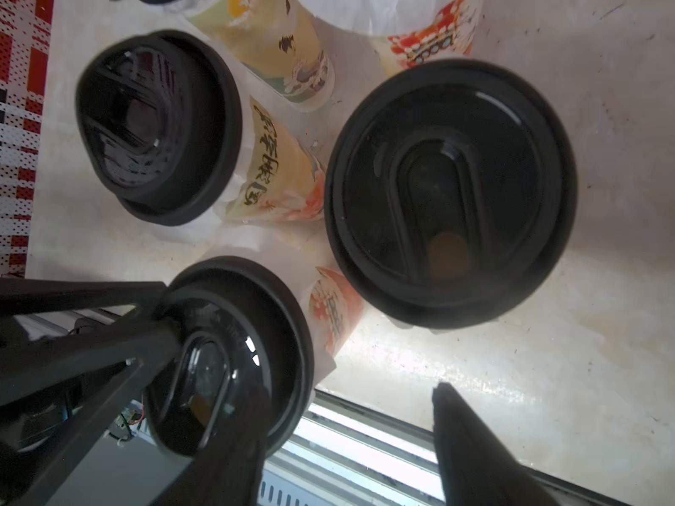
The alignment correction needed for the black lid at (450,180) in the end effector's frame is 3 centimetres to the right and 6 centimetres up.
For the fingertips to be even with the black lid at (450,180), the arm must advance 3 centimetres.
